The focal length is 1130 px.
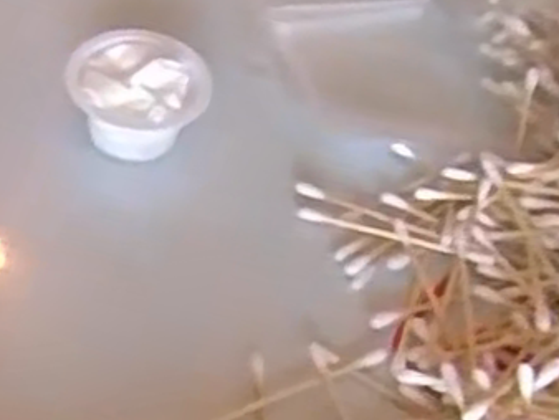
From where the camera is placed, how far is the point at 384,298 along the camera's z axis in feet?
1.341

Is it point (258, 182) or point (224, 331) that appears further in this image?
point (258, 182)

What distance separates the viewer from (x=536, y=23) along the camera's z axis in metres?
0.484

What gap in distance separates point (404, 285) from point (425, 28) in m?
0.142

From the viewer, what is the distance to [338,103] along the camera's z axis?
0.471 m

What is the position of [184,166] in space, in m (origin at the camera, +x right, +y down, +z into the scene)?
(-0.037, -0.017, 0.444)

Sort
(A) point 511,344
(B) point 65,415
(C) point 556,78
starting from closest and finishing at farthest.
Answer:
(B) point 65,415 → (A) point 511,344 → (C) point 556,78

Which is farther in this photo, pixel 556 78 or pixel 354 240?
pixel 556 78

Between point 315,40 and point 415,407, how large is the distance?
0.178 meters

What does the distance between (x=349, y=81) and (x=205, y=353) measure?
147 millimetres

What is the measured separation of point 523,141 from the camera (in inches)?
18.44

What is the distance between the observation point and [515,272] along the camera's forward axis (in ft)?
1.403

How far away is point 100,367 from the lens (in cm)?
37.7

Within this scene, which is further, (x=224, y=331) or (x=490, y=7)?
(x=490, y=7)

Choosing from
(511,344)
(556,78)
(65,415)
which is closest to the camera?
(65,415)

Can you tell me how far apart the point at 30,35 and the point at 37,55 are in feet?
0.037

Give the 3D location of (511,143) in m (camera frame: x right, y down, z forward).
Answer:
(0.092, -0.027, 0.466)

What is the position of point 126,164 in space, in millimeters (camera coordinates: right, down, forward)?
(-58, -17, 433)

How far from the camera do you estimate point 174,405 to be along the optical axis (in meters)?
0.371

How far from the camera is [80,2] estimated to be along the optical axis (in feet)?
1.604

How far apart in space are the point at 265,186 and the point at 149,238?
0.168ft

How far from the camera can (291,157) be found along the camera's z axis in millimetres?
449

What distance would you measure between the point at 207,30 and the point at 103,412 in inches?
7.51
